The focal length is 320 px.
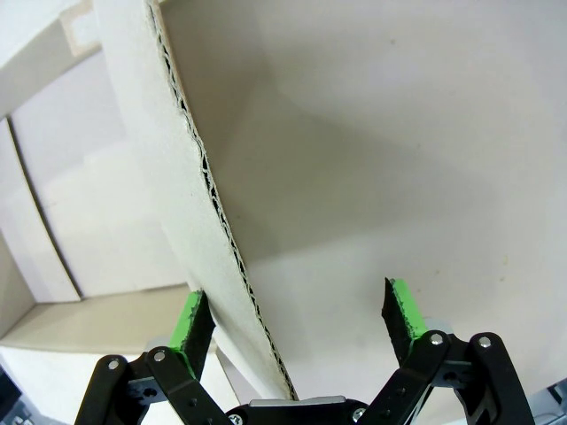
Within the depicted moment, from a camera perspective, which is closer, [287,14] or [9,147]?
[287,14]

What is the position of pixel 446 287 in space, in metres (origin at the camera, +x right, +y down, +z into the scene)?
(0.161, 0.067, 0.287)

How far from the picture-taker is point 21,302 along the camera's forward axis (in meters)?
0.341

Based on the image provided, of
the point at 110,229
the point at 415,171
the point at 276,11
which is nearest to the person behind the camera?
the point at 276,11

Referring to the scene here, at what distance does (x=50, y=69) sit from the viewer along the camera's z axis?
244 millimetres

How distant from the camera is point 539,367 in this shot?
1.048ft

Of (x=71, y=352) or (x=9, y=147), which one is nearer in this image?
(x=71, y=352)

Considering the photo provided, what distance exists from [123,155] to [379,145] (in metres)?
0.226

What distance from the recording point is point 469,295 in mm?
288

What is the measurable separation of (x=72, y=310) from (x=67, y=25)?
0.322 m

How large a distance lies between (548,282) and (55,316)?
58.6cm

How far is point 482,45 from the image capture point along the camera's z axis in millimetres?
204

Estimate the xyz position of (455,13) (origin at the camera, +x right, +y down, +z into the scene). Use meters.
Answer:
(0.139, -0.166, 0.197)

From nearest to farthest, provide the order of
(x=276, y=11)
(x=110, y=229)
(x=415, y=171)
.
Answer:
(x=276, y=11), (x=415, y=171), (x=110, y=229)

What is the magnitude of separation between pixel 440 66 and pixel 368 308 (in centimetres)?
23.1

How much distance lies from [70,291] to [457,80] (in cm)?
47.4

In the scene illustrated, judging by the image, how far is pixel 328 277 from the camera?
29.6cm

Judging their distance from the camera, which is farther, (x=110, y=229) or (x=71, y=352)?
(x=110, y=229)

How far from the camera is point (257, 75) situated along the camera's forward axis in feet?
0.777

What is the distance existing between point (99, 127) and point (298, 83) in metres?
0.187

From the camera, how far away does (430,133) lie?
0.238 metres

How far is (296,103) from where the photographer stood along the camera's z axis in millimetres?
242

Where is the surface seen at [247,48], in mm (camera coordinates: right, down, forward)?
(-29, -135, 230)
